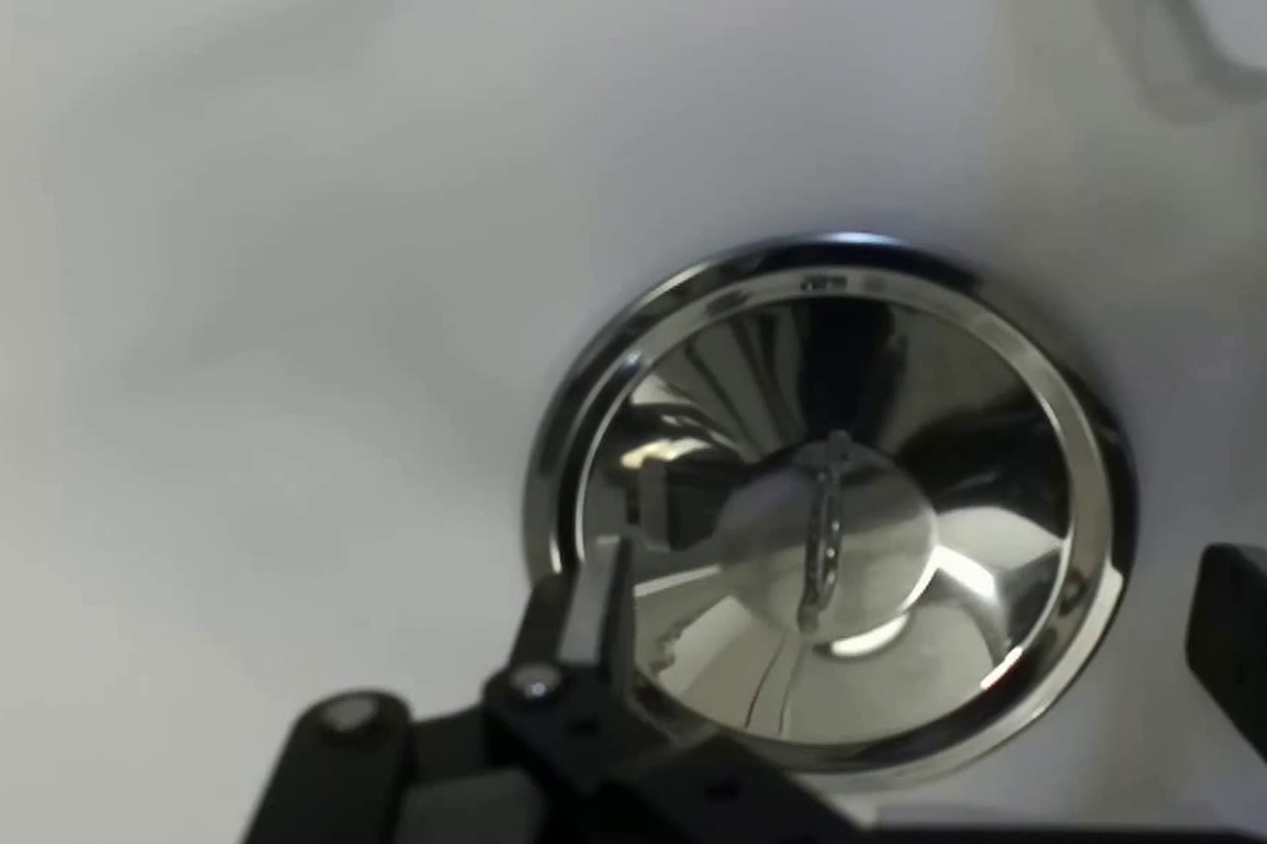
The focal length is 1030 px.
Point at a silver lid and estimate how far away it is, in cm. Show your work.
Location: (848, 462)
Edges: (630, 309), (1033, 718)
Size in the image = √((1033 − 630)² + (718 − 309)²) = 574 px
Actual size ≈ 9.8 cm
Distance = focal length × actual size / size in the image = 1030 × 9.8 / 574 = 17.6 cm
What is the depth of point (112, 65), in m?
0.15
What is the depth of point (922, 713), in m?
0.18
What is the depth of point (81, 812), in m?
0.20
